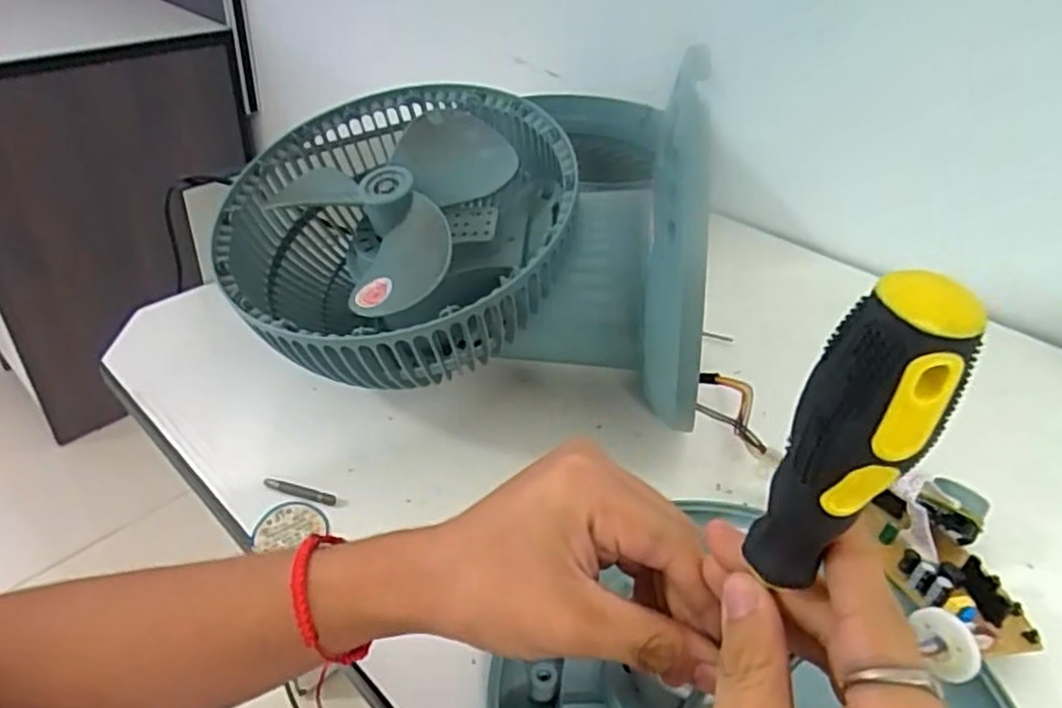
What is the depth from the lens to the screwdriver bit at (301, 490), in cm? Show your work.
Edges: (263, 482), (340, 502)
True size across the line of sight ≈ 5.1 cm
Apparent size = sqrt((340 - 263)^2 + (502 - 482)^2) = 80 px
Focal length ≈ 710 px
Distance from the camera = focal length * true size / apparent size = 710 * 5.1 / 80 = 45.3 cm
